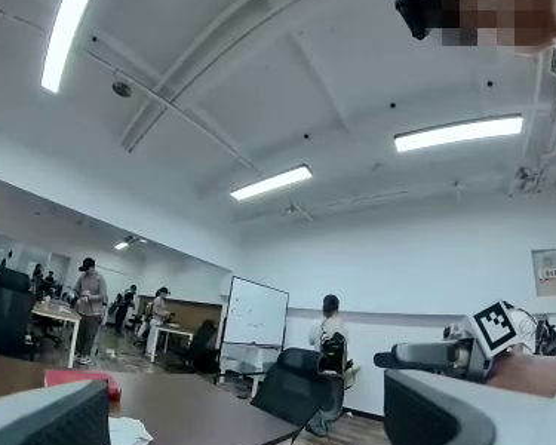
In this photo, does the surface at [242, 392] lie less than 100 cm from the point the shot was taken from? no
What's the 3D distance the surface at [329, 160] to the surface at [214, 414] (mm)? ~3268 mm
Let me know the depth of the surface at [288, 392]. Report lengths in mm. ~1114 mm
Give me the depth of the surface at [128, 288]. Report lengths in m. ~4.896 m
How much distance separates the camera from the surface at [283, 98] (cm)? ~262.3 cm
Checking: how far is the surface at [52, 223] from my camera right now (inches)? ~148.5 in
